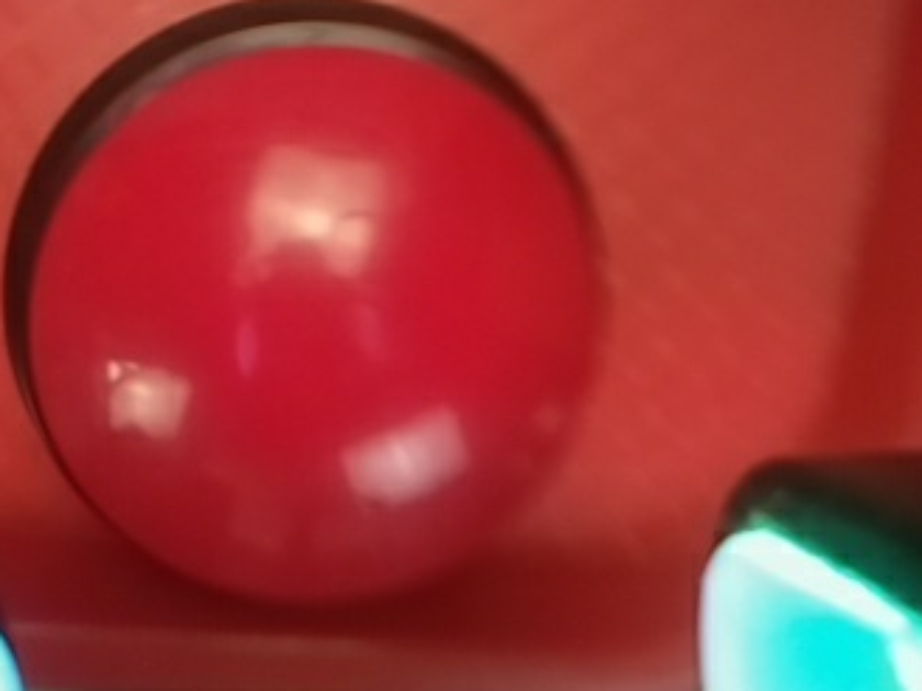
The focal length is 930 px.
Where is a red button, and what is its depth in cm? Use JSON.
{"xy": [313, 318], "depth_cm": 10.7}
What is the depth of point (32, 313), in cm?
11.0
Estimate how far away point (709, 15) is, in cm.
14.8
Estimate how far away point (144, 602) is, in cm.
13.9
